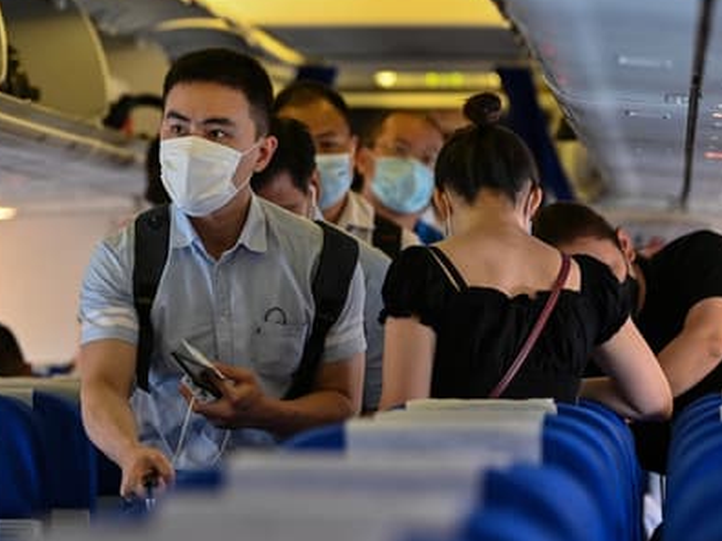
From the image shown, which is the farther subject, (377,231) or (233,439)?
(377,231)

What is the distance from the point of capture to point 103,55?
1425 centimetres

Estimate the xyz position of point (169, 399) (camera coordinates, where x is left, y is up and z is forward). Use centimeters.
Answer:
(55, -37, 616)

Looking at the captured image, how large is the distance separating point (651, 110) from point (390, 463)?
704cm

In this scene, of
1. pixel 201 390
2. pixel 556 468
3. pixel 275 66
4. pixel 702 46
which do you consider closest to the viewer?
pixel 556 468

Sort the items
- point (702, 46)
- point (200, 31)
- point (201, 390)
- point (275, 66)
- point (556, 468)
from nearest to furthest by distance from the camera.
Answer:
point (556, 468) < point (201, 390) < point (702, 46) < point (200, 31) < point (275, 66)

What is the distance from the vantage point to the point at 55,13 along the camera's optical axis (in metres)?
14.1

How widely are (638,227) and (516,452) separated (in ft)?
56.7

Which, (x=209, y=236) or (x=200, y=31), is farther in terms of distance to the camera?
(x=200, y=31)

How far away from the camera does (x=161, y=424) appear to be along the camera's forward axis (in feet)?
20.4

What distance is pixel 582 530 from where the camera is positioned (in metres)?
3.18

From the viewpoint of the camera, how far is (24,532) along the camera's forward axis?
7.13m

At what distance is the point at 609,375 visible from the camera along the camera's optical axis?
7182mm

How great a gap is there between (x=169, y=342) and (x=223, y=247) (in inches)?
12.4

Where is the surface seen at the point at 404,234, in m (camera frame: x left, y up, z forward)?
(-0.20, 0.16, 9.88)

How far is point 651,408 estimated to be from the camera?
691 centimetres

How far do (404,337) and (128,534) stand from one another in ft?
12.3

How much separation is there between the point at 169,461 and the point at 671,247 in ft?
10.2

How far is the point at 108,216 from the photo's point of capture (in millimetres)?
20718

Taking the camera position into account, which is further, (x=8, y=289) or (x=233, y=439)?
(x=8, y=289)

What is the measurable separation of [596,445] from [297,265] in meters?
1.57

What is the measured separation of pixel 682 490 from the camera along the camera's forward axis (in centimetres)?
455

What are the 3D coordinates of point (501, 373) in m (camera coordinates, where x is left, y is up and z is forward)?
(-0.40, -0.29, 6.22)
